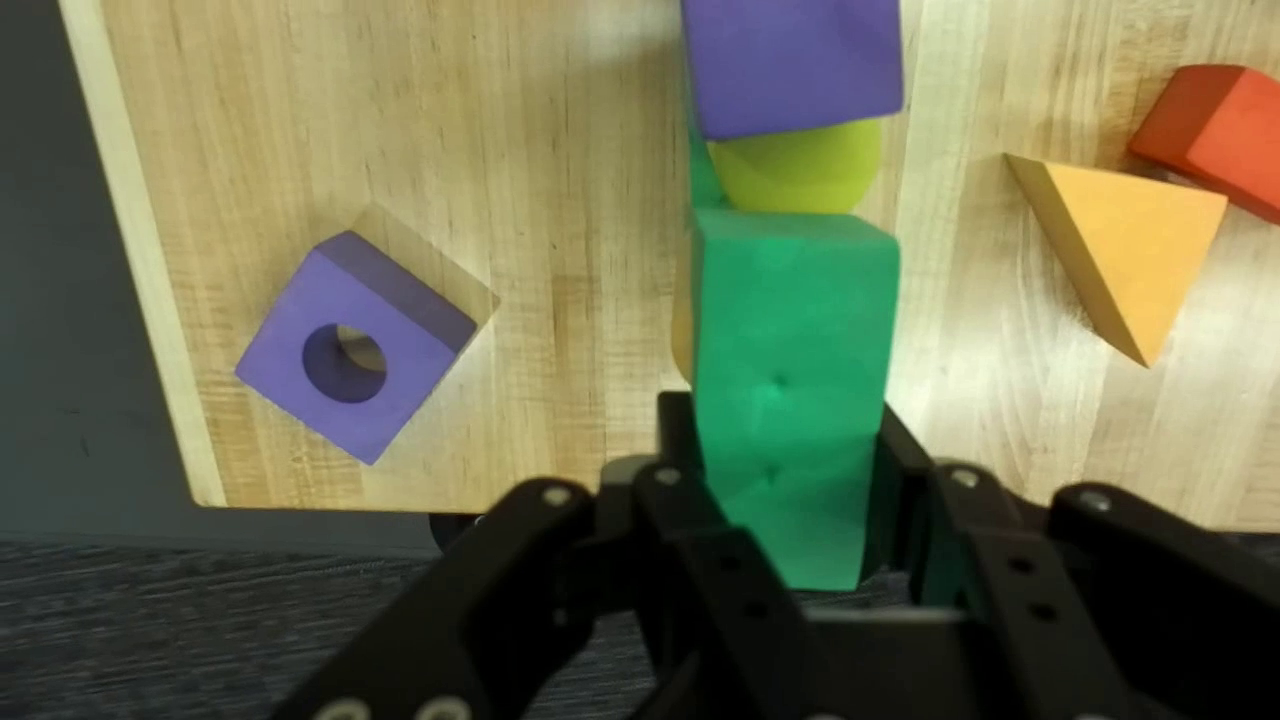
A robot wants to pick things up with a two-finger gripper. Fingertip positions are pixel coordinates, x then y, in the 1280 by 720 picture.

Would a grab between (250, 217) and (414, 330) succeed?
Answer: No

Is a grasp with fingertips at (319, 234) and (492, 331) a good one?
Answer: Yes

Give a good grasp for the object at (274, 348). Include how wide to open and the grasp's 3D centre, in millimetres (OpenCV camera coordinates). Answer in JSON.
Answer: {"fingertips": [[322, 234], [469, 367]], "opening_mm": 90, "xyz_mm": [-114, -27, 345]}

